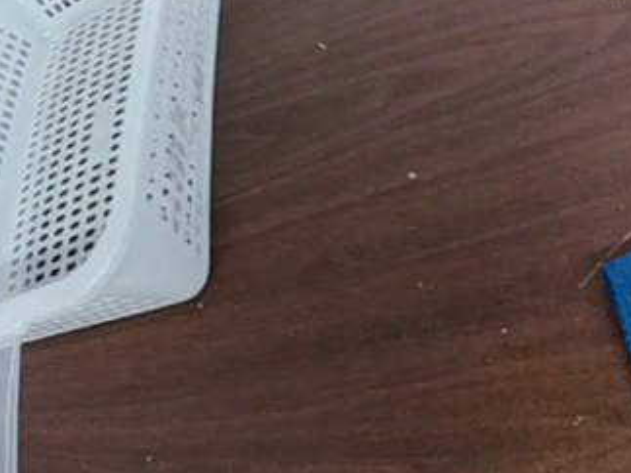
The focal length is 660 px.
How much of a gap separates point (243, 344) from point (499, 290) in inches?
5.11

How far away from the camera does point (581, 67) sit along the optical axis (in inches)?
11.64

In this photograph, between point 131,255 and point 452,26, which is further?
point 452,26

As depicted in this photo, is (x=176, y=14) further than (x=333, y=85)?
No

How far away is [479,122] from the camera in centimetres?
31.1

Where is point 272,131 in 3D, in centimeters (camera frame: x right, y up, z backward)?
(-2.5, 5.9, -36.9)

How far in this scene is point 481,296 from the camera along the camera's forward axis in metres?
0.279

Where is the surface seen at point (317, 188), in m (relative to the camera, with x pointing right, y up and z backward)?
(0.001, 0.025, -0.340)

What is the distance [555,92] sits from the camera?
297 mm

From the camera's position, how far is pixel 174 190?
1.013ft

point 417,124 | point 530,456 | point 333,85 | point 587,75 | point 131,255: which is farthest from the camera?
point 333,85

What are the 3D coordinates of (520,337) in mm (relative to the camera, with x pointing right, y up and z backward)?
(85, -43, -264)

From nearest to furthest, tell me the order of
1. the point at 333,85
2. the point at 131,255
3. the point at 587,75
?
the point at 131,255 < the point at 587,75 < the point at 333,85

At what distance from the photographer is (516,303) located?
0.887 ft

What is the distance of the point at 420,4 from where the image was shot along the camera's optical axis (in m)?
0.356

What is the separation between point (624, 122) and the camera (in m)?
0.275

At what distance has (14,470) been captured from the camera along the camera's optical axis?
37.1 cm

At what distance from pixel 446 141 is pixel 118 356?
0.709 ft

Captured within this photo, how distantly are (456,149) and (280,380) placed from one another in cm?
14.0

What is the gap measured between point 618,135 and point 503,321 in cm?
10.1

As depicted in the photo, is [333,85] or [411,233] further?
[333,85]

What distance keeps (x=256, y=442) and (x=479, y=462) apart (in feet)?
0.351

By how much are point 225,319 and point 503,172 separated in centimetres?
15.7
